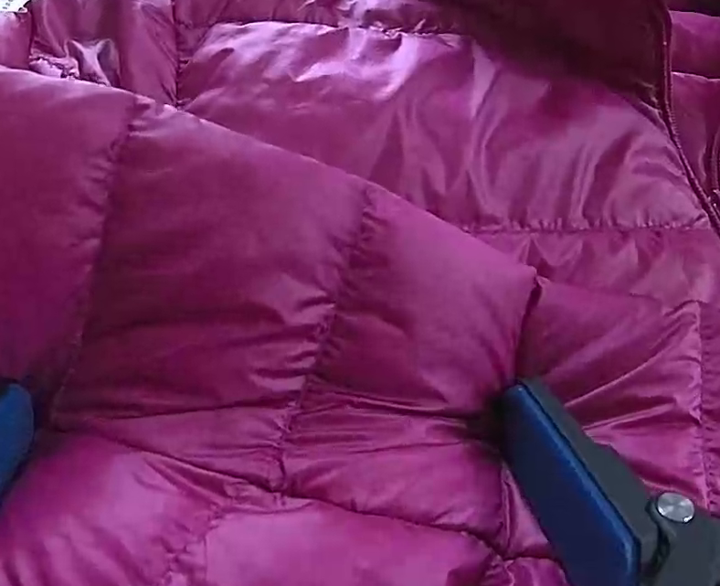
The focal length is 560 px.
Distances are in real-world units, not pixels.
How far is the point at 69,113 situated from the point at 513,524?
0.111m

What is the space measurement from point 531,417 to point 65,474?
8.6 cm

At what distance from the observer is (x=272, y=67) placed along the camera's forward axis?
5.23 inches

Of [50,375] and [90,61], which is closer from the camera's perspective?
[50,375]

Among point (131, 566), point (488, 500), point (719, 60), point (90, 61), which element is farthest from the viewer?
point (719, 60)

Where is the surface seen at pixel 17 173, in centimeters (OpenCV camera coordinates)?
(-6.0, -2.0, 8.5)

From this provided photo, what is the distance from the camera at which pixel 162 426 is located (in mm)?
96

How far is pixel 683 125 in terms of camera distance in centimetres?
15.1

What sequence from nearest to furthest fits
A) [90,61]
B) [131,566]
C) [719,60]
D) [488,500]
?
[131,566] < [488,500] < [90,61] < [719,60]

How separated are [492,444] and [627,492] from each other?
36mm

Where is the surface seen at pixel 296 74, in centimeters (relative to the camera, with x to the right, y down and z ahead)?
(-1.5, -5.4, 13.2)

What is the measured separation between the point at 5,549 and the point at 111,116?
80mm

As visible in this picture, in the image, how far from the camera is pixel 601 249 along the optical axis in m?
0.125

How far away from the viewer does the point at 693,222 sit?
13.5 centimetres

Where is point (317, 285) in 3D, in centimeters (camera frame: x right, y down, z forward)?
(-0.7, -0.1, 10.0)

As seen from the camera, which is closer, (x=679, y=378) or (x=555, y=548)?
(x=555, y=548)

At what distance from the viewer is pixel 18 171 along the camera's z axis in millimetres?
85

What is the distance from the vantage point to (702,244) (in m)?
0.130

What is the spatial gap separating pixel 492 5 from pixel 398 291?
0.325 ft

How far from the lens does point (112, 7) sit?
13.4cm

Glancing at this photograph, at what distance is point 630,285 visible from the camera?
120mm

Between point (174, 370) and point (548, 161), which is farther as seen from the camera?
point (548, 161)
